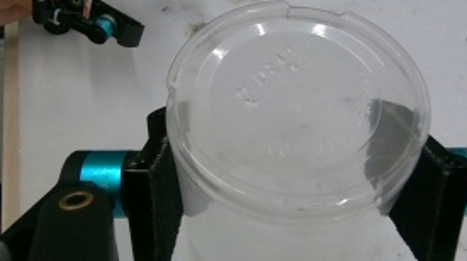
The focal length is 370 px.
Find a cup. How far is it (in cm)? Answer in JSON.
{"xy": [298, 107], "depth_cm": 8.4}
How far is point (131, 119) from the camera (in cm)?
29.3
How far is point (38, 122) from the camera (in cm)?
29.1
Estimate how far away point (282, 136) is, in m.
0.080
